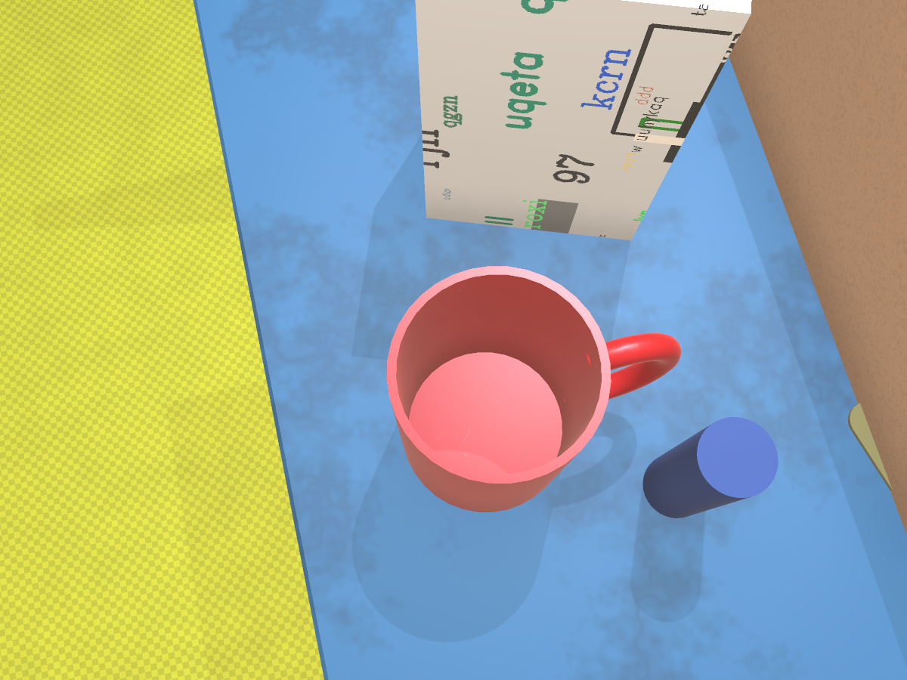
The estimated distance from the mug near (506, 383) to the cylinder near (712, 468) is 112 millimetres.
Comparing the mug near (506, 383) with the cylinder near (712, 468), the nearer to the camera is the cylinder.
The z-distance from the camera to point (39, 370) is 1225 millimetres.
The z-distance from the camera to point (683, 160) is 414 millimetres.
